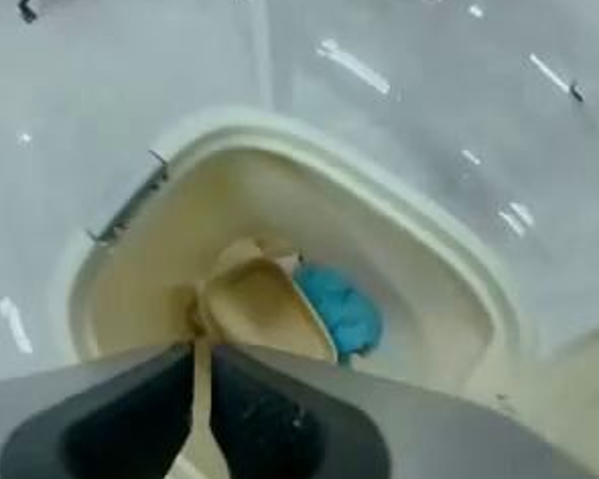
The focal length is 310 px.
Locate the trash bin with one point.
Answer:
(439, 236)

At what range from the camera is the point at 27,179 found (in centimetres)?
58.1

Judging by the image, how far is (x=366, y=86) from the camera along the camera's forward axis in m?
0.664

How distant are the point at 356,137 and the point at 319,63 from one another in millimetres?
214

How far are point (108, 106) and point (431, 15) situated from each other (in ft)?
3.039

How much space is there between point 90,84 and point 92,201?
378mm

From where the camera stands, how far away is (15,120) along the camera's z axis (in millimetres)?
611

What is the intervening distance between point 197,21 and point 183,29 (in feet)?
0.161

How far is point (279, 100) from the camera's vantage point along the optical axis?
50.8cm

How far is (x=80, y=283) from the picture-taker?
0.221 m

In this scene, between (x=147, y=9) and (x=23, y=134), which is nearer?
(x=23, y=134)

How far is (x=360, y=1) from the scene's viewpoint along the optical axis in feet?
2.405

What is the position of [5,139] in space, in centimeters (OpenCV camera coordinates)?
(-85.9, -28.1, 59.7)

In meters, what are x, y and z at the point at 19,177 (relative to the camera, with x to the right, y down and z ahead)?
(-0.738, -0.146, 0.580)

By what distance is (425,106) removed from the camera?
660 millimetres

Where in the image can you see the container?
(256, 297)

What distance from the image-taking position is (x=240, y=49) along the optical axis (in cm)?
68.1
